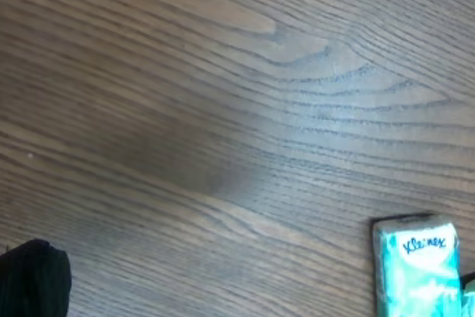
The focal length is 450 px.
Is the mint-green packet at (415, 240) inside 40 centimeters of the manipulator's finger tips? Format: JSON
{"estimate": true}
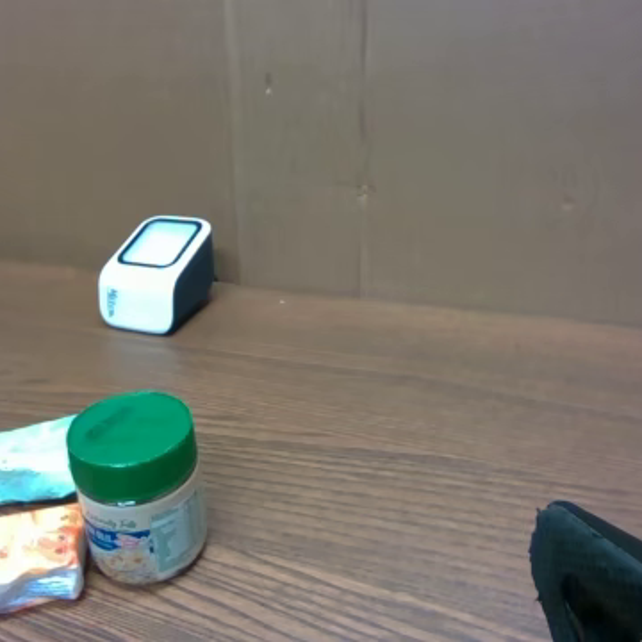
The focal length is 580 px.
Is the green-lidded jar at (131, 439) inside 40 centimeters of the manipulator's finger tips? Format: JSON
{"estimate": true}
